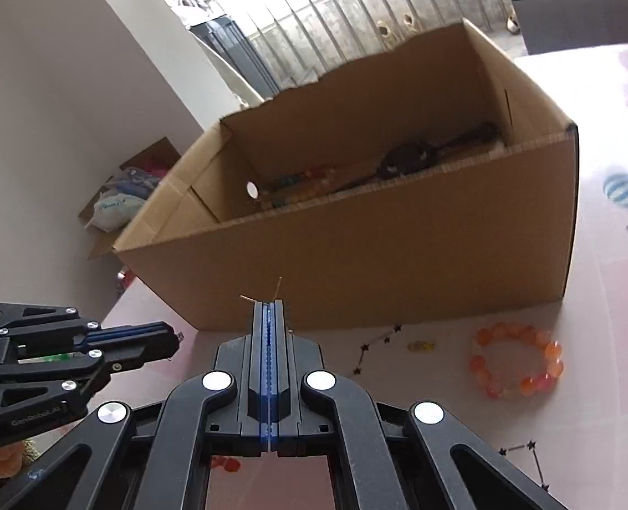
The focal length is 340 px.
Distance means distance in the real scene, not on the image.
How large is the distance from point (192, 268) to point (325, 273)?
9.9cm

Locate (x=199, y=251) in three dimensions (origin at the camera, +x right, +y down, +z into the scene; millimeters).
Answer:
(-77, -2, 223)

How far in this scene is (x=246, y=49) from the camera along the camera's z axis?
60.71 inches

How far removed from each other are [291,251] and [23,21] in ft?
4.985

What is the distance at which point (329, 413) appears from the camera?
0.255 ft

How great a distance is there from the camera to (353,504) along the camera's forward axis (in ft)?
0.168

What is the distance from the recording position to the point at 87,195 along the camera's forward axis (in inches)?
48.22

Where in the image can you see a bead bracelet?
(516, 368)

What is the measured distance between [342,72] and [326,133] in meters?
0.079

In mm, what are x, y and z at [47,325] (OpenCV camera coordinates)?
(-158, 46, 158)

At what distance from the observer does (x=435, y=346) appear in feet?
0.714

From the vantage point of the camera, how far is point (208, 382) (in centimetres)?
8.0

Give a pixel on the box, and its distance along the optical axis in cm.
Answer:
(353, 254), 19.5 cm

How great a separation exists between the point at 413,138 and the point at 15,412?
422 mm

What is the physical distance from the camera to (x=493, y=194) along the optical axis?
0.144 m

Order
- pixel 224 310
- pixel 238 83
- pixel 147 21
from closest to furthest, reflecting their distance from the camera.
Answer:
1. pixel 224 310
2. pixel 147 21
3. pixel 238 83

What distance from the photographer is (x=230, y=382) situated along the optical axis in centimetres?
8.1

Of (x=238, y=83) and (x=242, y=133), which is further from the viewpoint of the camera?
(x=238, y=83)

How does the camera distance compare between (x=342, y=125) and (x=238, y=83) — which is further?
(x=238, y=83)
